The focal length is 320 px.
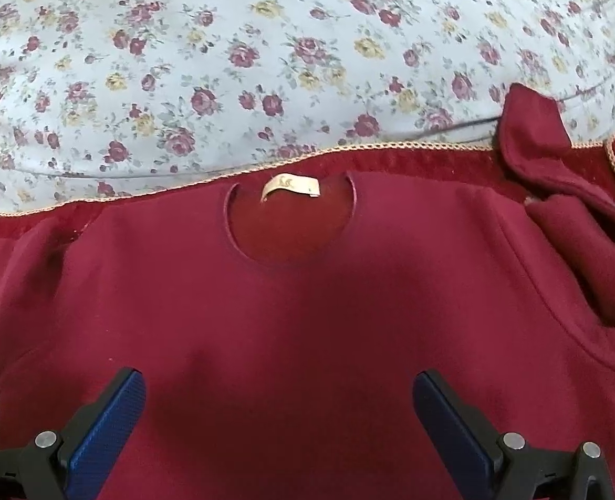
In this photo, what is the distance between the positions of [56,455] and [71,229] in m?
0.293

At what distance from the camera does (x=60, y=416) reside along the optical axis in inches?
4.58

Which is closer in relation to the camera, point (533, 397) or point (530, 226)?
point (533, 397)

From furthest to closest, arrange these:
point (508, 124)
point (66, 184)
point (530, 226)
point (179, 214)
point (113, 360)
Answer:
point (66, 184) > point (508, 124) > point (179, 214) > point (530, 226) > point (113, 360)

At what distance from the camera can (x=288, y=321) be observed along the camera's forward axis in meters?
0.165

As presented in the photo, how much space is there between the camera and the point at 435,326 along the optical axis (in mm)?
153

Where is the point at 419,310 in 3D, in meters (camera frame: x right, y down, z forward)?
(0.060, 0.031, 0.161)

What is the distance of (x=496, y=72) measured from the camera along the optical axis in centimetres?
26.3

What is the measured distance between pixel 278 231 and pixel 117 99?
23.4cm

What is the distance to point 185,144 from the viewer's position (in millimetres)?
292

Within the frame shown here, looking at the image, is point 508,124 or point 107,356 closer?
point 107,356

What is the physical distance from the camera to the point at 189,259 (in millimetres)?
199

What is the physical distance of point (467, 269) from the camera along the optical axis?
0.174m

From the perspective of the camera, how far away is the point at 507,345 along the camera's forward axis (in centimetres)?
13.8

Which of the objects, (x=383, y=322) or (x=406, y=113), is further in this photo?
(x=406, y=113)

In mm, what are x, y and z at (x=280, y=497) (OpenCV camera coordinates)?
(-9, 101, 104)

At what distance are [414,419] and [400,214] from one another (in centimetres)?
13.4

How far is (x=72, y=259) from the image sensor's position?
0.666ft

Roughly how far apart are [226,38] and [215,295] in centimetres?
24.3

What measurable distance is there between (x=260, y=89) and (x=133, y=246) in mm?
180

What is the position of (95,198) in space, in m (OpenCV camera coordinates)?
(-0.244, -0.066, 0.314)

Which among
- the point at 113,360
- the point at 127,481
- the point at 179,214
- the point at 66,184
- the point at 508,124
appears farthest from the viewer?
the point at 66,184
